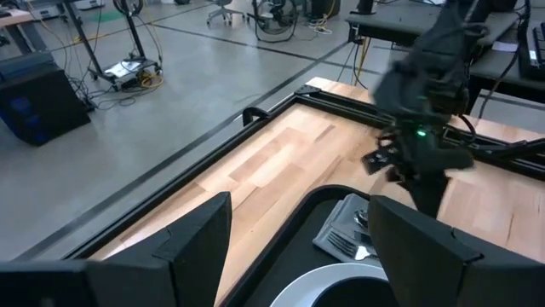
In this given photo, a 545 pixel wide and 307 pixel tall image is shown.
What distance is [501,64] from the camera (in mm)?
909

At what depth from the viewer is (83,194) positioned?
75.66 inches

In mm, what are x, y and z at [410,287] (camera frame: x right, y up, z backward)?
(39, -37, -78)

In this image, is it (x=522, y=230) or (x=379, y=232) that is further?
(x=522, y=230)

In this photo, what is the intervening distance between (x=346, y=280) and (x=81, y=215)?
197.9cm

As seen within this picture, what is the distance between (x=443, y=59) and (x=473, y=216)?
29.8 centimetres

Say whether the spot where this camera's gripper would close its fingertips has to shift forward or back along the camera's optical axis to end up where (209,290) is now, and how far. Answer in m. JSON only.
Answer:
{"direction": "back", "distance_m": 0.026}

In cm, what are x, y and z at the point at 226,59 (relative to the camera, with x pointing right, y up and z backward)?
(-65.9, 130.8, -372.4)

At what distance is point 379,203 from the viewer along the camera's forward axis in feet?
0.31

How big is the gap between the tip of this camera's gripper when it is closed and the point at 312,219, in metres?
0.41

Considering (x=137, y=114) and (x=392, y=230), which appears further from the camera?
(x=137, y=114)

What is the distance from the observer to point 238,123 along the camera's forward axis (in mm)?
2538

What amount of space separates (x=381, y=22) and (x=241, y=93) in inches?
80.66

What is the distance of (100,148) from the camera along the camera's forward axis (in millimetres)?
2319

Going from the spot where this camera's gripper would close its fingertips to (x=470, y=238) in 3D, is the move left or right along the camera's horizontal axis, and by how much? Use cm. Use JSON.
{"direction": "right", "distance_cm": 3.9}

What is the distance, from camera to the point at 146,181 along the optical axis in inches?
78.54

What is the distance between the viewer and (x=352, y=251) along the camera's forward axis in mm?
445

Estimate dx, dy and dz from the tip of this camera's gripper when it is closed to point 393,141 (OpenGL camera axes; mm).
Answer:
(163, 40, -293)

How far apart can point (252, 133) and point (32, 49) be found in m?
3.59

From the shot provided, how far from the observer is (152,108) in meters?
2.81

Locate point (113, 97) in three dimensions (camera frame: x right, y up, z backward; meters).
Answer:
(-1.772, 0.643, -3.014)

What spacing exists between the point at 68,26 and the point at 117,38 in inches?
24.48

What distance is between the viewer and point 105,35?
14.246 feet

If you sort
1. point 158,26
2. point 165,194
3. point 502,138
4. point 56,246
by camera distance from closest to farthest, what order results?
point 165,194 < point 502,138 < point 56,246 < point 158,26

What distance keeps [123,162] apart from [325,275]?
85.65 inches

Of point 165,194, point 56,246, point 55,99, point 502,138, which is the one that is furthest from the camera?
point 55,99

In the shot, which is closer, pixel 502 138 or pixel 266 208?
pixel 266 208
